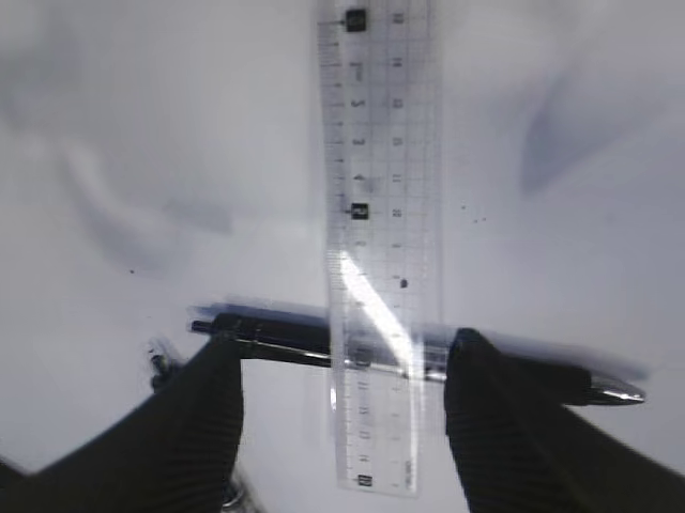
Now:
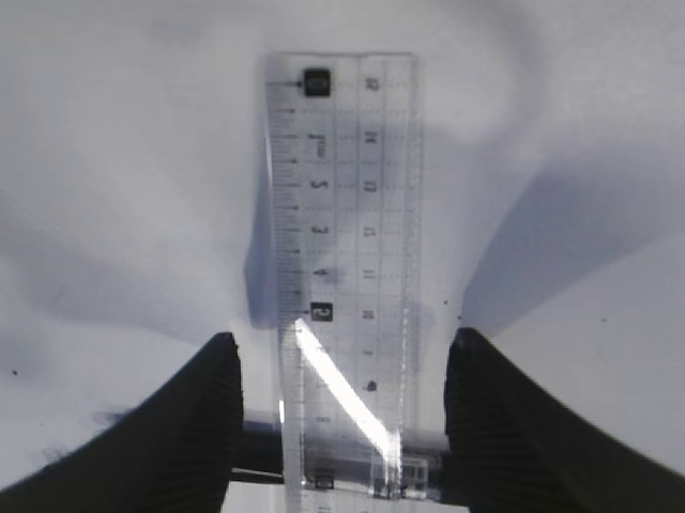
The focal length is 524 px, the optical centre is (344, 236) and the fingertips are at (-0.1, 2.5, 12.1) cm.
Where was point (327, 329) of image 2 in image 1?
[364, 226]
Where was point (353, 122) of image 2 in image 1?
[384, 50]
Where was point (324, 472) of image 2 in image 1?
[363, 352]
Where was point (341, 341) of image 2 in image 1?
[376, 236]
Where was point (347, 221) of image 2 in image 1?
[379, 134]
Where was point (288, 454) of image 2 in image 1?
[334, 336]
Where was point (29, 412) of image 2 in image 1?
[140, 305]
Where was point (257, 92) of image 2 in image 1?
[311, 30]
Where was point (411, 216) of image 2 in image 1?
[430, 127]
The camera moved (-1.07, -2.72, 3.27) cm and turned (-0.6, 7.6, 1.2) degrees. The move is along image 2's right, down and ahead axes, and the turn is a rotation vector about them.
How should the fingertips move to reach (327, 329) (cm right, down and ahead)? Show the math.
Same point in image 1: (364, 226)
Lens distortion: small
Without the rotation = (364, 226) rotated by (0.6, -7.6, -1.2) degrees = (294, 221)
Parallax in y = 221 − 329 = -108 px
Pixels from centre = 221 − 236 = -15 px
Depth = (focal length × move down − pixels from centre × move ahead) / parallax = (524 × (-2.72) − (-15) × 3.27) / (-108) = (-1425.28 − (-49.05)) / (-108) = -1376.23 / (-108) = 12.7 cm
Right of the camera = (x − centre x) × depth / focal length = (327 − 344) × 12.7 / 524 = -0.4 cm
Down from the camera = (y − centre y) × depth / focal length = (329 − 236) × 12.7 / 524 = 2.3 cm
Offset = (right, down, depth) − fingertips = (-0.4, 2.3, 12.7) − (-0.1, 2.5, 12.1) = (-0.3, -0.2, 0.6) cm
Between the fingers? maybe
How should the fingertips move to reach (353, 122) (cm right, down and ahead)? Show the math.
Same point in image 1: (384, 50)
Lens distortion: small
Without the rotation = (384, 50) rotated by (0.6, -7.6, -1.2) degrees = (310, 44)
Parallax in y = 44 − 122 = -78 px
Pixels from centre = 44 − 236 = -192 px
Depth = (focal length × move down − pixels from centre × move ahead) / parallax = (524 × (-2.72) − (-192) × 3.27) / (-78) = (-1425.28 − (-627.84)) / (-78) = -797.44 / (-78) = 10.2 cm
Right of the camera = (x − centre x) × depth / focal length = (353 − 344) × 10.2 / 524 = 0.2 cm
Down from the camera = (y − centre y) × depth / focal length = (122 − 236) × 10.2 / 524 = -2.2 cm
Offset = (right, down, depth) − fingertips = (0.2, -2.2, 10.2) − (-0.1, 2.5, 12.1) = (0.3, -4.7, -1.9) cm
Between the fingers? no
